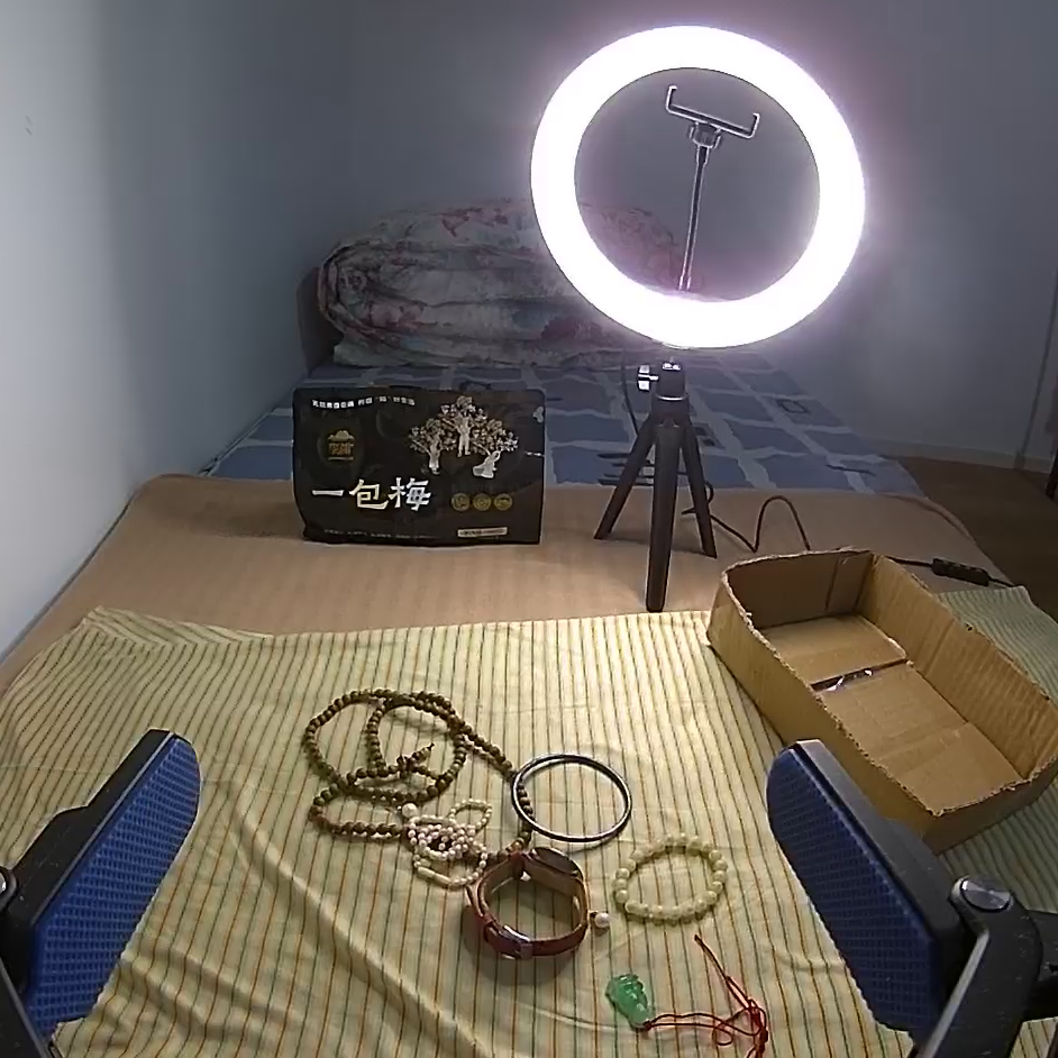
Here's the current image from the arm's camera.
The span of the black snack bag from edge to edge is 151 mm.
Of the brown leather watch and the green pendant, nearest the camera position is the green pendant.
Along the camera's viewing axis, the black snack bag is 646 mm out.
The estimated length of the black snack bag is 240 mm.
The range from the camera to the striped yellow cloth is 249 mm.
